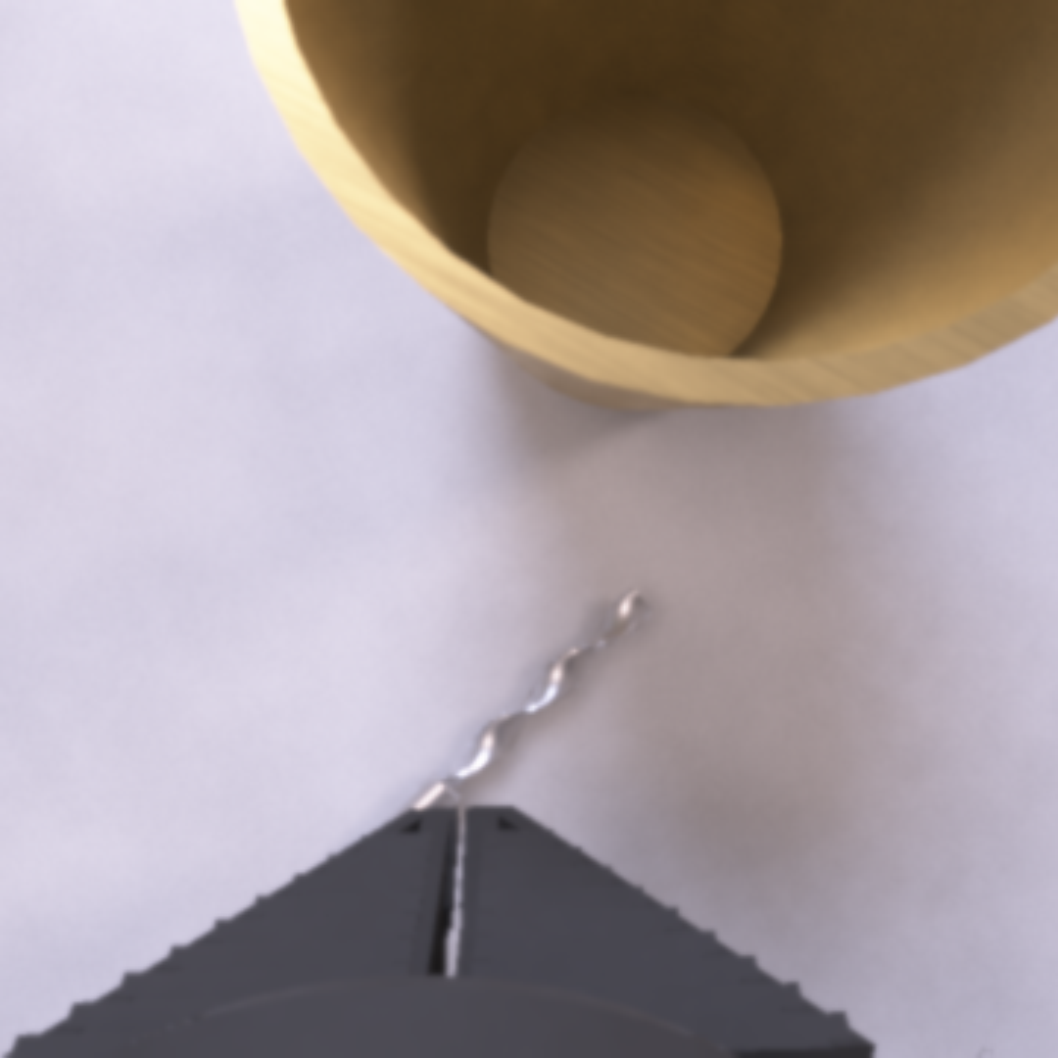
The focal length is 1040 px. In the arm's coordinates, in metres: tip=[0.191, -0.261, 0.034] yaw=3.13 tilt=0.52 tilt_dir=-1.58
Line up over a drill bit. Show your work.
Drill bit: pixel (539, 697)
Going straight down, the gripper lands at: (475, 768)
Offset right in the picture ≈ 0.010 m
Offset up in the picture ≈ 0.010 m
Picture right, in the arm's axes = (cos(yaw), sin(yaw)) = (cos(3.13), sin(3.13)) = (-1.000, 0.012)
Picture up, in the arm's axes = (-sin(yaw), cos(yaw)) = (-0.012, -1.000)
Move = offset right · picture right + offset up · picture up = 0.010 · (-1.000, 0.012) + 0.010 · (-0.012, -1.000) = (-0.010, -0.010) m
Goal = tip + move = (0.191, -0.261) + (-0.010, -0.010) = (0.181, -0.271) m
Distance to move = √((-0.010)² + (-0.010)²) = 0.014 m
Already lined up (within 0.02 m)? 0.014 < 0.02, so yes
